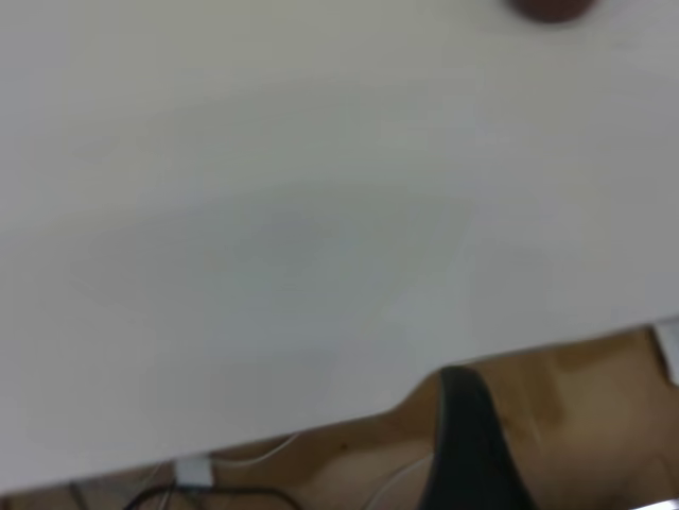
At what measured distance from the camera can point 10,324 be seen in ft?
1.576

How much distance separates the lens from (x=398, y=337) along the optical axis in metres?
0.489

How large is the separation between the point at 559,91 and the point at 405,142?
144 mm

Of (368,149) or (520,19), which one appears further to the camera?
(520,19)

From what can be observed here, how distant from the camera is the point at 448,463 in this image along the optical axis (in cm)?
9.1

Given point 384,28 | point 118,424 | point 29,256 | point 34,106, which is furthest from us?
point 384,28

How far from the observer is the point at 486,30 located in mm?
583

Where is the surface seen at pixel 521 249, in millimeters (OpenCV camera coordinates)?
(139, -11, 517)

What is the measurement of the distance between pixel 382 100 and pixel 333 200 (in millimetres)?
102

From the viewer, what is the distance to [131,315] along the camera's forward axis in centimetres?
48.7

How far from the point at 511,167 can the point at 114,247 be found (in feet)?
1.066

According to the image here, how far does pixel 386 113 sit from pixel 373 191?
0.074 m

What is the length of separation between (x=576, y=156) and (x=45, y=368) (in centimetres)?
44.6

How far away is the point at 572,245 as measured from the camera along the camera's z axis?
0.520 m

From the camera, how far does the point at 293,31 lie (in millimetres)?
574

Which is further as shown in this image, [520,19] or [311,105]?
[520,19]

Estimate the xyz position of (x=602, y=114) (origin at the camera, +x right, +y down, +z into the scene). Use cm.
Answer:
(21.8, -12.7, 56.0)

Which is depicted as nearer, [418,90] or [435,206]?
[435,206]

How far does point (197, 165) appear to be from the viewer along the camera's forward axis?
1.735 feet

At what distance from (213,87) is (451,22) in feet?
0.716

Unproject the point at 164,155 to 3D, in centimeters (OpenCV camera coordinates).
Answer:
(-14.8, -8.7, 53.0)

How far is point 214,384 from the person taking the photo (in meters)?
0.473

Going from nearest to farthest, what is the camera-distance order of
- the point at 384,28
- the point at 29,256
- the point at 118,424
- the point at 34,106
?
1. the point at 118,424
2. the point at 29,256
3. the point at 34,106
4. the point at 384,28
